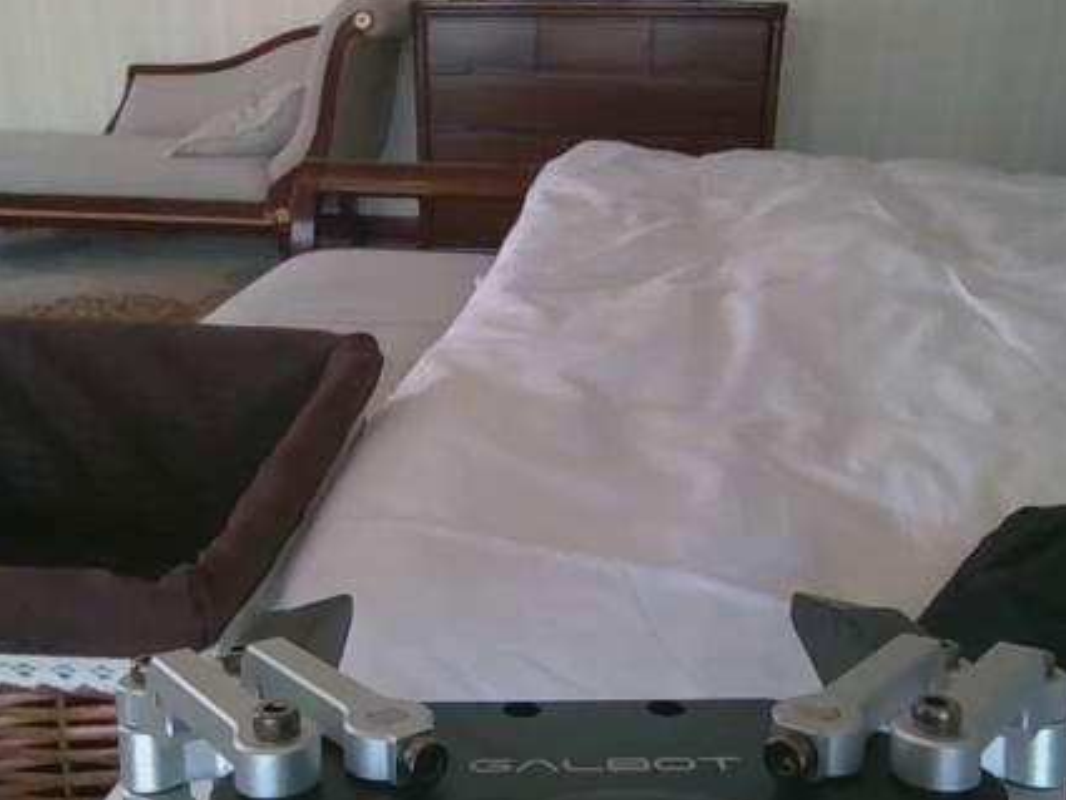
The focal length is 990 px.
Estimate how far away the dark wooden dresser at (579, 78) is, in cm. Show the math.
Actual size ≈ 109.6 cm
Edge pixels: (418, 83), (779, 74)
Apparent size = √((779 − 418)² + (83 − 74)²) = 361 px
Depth = focal length × actual size ÷ apparent size = 990 × 109.6 ÷ 361 = 300.6 cm
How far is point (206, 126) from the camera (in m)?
3.07
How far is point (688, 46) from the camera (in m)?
2.94
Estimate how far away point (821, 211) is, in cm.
118.3
